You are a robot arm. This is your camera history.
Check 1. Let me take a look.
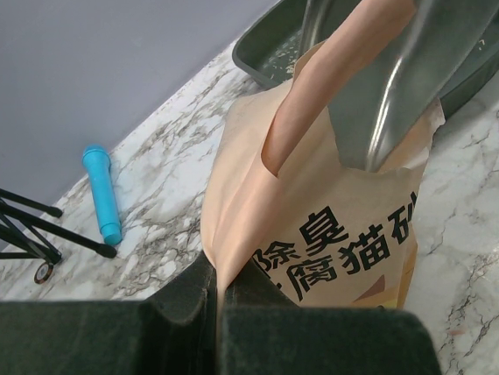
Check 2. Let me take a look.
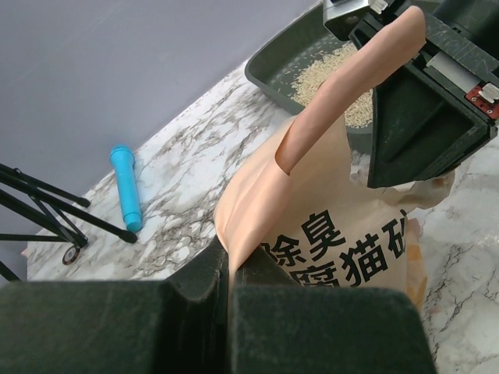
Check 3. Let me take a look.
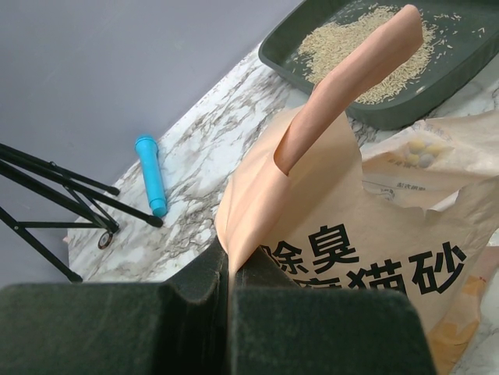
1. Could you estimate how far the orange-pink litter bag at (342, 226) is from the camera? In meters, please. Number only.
0.145
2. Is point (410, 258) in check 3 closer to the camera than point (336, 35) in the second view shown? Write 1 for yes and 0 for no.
1
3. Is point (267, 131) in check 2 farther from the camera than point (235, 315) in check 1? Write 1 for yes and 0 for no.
1
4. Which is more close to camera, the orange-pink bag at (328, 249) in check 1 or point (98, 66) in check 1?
orange-pink bag at (328, 249) in check 1
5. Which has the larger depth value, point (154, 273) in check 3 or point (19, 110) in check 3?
point (19, 110) in check 3
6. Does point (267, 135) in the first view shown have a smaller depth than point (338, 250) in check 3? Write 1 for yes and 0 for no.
1
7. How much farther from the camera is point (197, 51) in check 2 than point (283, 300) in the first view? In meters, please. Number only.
0.591
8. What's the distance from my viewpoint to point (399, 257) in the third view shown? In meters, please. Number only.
0.152
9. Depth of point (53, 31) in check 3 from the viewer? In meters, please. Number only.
0.540
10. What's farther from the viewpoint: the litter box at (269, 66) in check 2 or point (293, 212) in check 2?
litter box at (269, 66) in check 2
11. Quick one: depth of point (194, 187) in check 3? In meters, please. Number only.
0.554
